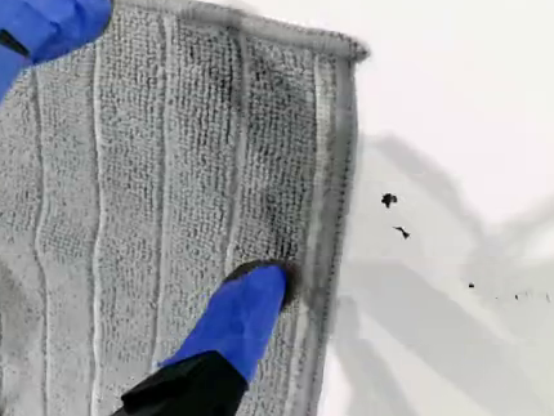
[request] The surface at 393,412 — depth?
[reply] 140 millimeters.
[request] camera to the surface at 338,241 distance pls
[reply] 135 millimeters.
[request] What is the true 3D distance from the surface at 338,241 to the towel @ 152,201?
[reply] 60 millimeters.
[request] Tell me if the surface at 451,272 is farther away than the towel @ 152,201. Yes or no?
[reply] No.
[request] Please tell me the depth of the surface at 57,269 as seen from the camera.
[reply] 196 millimeters.
